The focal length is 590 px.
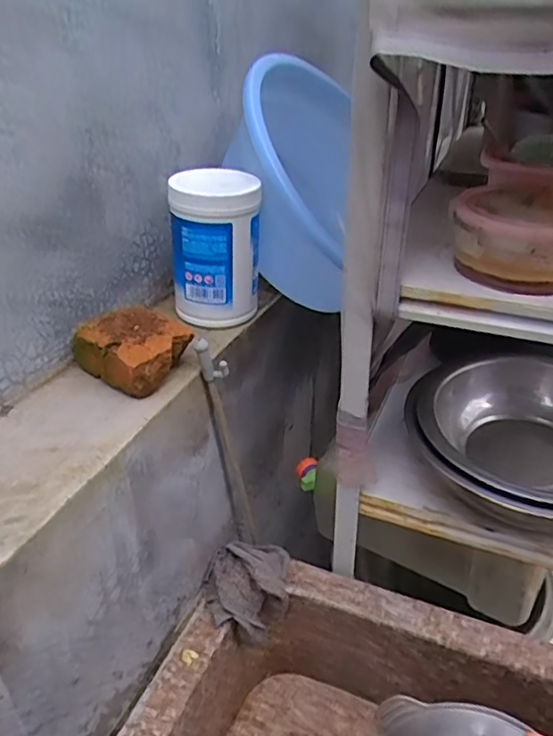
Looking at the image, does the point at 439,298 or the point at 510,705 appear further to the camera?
the point at 510,705

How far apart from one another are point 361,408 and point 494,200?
0.245m

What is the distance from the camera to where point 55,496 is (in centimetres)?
46.7

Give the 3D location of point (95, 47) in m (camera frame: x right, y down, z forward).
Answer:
(-0.176, -0.312, 0.574)

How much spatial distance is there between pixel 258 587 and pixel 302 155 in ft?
1.988

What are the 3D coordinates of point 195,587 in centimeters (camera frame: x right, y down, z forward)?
(-9.7, 26.3, 70.7)

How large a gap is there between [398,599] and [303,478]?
0.245 meters

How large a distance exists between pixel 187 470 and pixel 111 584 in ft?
0.472

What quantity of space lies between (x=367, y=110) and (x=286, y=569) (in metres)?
0.544

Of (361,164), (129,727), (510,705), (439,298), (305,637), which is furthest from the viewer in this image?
(305,637)

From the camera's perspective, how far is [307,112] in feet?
2.716

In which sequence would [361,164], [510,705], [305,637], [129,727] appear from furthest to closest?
[305,637], [510,705], [129,727], [361,164]

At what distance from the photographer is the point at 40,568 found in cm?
44.7

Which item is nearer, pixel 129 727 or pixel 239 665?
pixel 129 727

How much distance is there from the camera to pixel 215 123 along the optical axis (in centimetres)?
77.4

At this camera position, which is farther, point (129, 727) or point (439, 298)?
point (129, 727)

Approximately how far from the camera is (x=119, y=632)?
0.574 m

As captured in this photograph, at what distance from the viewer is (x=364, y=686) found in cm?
76.8

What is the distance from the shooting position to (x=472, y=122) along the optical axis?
3.650 feet

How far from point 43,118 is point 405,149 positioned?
324mm

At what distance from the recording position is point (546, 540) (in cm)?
64.2

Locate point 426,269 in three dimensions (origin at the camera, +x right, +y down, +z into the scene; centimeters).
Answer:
(14.5, -9.5, 57.0)

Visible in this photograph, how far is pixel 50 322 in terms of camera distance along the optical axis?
0.581 metres
